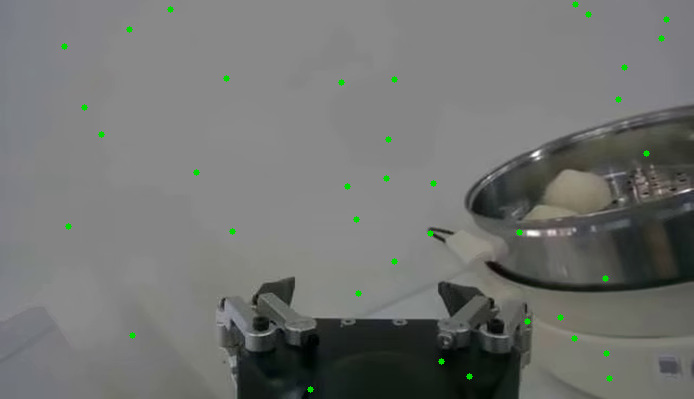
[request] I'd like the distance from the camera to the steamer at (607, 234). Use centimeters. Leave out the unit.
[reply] 30.4
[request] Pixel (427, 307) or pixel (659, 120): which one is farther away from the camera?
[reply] pixel (427, 307)
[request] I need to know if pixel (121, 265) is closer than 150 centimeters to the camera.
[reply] Yep.
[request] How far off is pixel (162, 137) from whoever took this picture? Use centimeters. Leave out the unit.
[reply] 61.7
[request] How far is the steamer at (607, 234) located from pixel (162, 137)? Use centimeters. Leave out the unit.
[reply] 64.6
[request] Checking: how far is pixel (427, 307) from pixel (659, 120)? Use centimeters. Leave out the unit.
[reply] 44.3
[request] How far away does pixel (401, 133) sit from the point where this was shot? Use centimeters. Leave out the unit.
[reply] 65.1
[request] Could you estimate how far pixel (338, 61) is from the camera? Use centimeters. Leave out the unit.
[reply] 61.9
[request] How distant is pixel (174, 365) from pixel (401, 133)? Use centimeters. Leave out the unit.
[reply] 62.3
